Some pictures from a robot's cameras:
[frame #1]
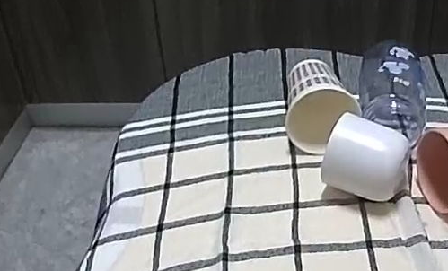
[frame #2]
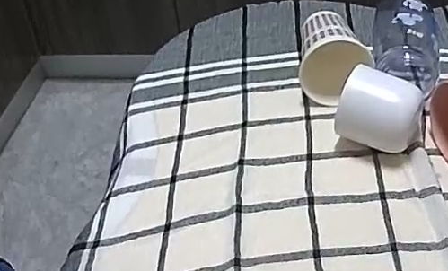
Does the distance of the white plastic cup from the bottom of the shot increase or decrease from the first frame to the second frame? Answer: increase
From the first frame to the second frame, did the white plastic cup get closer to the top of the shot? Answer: yes
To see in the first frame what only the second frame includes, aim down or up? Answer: down
